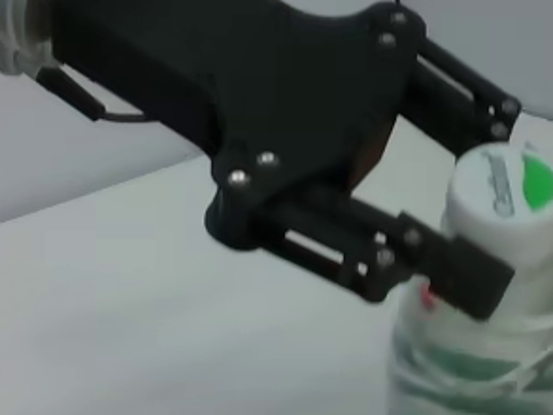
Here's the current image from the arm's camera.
Question: What's the camera depth reading for the surface at (129, 251), in inches?
Answer: 30.7 inches

Question: What's the camera depth reading for the surface at (61, 287), in inches?
Answer: 29.3 inches

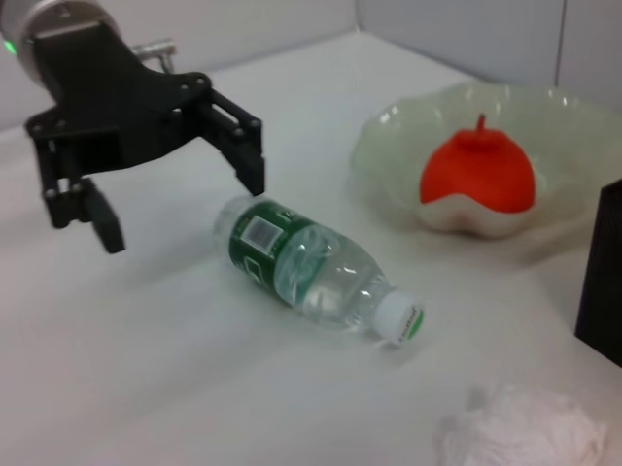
Question: What's the camera depth reading for the surface at (289, 213), in inches?
Answer: 16.8 inches

Question: What's the camera depth reading for the surface at (458, 414), in inches?
Answer: 13.4 inches

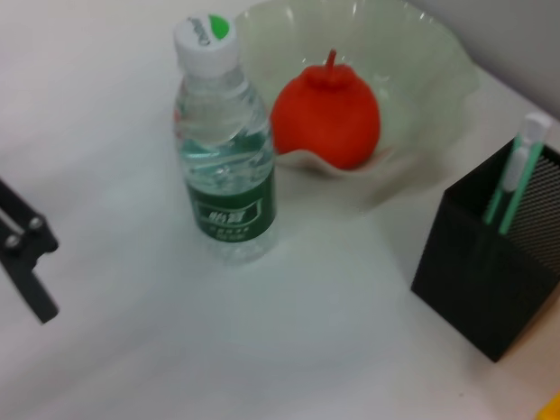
Question: What's the camera depth reading for the pen holder seen at (491, 274), in inches?
Answer: 11.9 inches

Question: What's the camera depth reading for the plate seen at (433, 71), in inches?
Answer: 18.3 inches

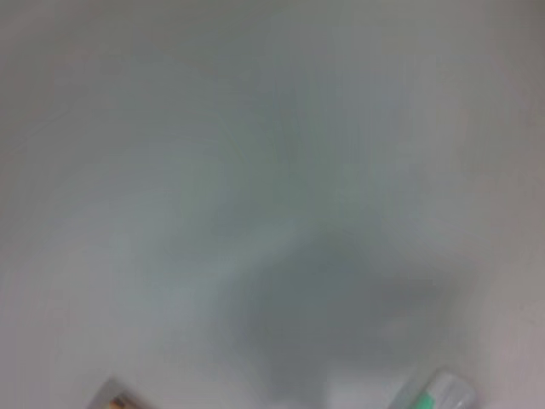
Question: What's the camera depth reading for the eraser seen at (115, 395), in inches?
Answer: 8.0 inches

Question: What's the camera depth reading for the surface at (224, 213), in inches?
Answer: 8.2 inches

